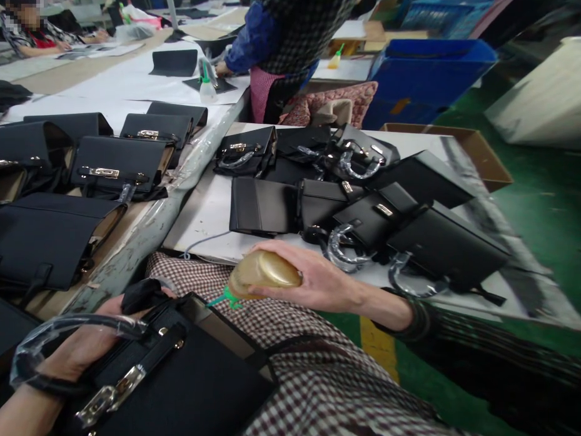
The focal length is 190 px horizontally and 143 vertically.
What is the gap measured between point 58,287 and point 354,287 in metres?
0.417

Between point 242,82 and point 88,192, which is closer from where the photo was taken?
point 88,192

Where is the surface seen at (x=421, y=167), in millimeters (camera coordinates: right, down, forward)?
(327, -180, 678)

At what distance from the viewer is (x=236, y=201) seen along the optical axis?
0.466 meters

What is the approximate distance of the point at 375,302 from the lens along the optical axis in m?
0.246

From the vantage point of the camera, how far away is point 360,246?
558mm

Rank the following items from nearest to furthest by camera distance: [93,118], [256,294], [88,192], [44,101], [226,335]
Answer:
[256,294] → [226,335] → [88,192] → [93,118] → [44,101]

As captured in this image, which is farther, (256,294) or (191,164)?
(191,164)

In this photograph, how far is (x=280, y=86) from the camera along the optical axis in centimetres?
78.7

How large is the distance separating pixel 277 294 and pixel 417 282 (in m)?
0.437

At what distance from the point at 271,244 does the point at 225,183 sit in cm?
47.2

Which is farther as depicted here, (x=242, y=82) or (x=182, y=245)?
(x=242, y=82)

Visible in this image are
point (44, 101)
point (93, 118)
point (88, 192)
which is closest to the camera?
point (88, 192)

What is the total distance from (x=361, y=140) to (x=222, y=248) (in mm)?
548

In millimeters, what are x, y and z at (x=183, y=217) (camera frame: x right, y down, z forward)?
(-301, -3, 502)

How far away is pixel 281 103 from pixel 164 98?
506 mm

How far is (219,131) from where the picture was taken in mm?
619

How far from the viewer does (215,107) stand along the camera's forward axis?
0.680m

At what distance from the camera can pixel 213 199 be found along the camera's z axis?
1.873 feet

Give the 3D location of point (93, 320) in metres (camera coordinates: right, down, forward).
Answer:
(-0.196, 0.143, 0.146)

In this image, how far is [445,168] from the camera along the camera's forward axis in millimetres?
699

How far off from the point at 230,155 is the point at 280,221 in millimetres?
380

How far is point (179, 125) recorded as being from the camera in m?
0.466
